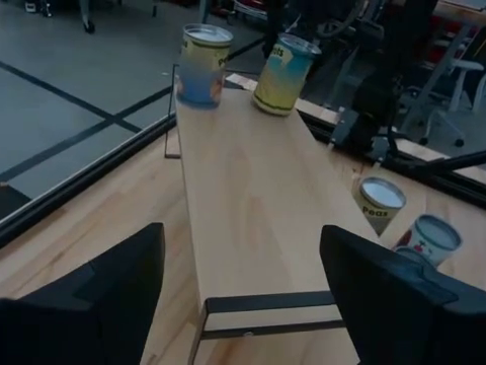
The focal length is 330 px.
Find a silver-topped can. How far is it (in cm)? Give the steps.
Location: (381, 199)
Opposite edges: (359, 187), (394, 216)
Apparent size = √((394 - 359)² + (216 - 187)²) = 45 px
Physical size ≈ 6.3 cm
Distance = focal length × physical size / apparent size = 330 × 6.3 / 45 = 46.2 cm
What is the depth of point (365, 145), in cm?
72.0
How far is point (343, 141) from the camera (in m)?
0.733
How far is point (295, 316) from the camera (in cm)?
23.8
